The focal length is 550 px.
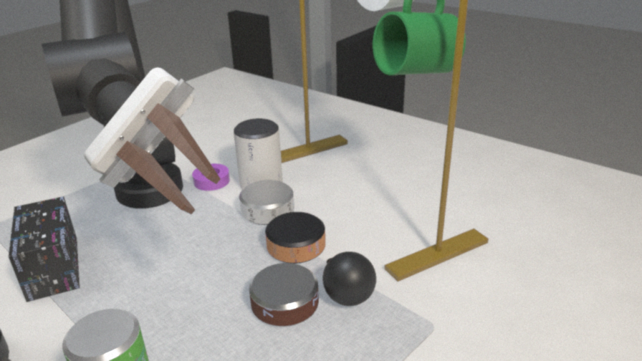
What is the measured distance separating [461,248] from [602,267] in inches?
7.30

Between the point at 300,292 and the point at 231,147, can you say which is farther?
the point at 231,147

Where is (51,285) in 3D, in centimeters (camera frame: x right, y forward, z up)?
(-34.6, 70.8, -13.5)

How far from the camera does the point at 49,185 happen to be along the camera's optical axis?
966 mm

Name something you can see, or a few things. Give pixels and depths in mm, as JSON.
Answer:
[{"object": "can", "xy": [295, 237], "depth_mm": 753}, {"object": "box", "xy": [44, 249], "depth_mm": 681}, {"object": "ball", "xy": [349, 278], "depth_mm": 646}]

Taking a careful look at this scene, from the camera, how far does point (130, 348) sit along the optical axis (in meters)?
0.483

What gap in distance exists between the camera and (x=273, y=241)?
75.1 cm

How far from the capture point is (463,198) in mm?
897

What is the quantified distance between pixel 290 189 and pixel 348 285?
0.255 metres

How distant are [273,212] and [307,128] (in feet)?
0.808

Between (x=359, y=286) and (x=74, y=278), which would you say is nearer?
(x=359, y=286)

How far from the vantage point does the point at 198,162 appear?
507 mm

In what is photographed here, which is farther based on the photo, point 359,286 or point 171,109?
point 359,286

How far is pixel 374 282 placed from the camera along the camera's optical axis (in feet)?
2.178

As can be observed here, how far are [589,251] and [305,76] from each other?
0.531 meters

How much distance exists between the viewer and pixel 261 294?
0.657 metres

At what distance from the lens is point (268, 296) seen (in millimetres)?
652

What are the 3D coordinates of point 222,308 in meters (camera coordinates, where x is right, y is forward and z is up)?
(-0.123, 0.687, -0.160)
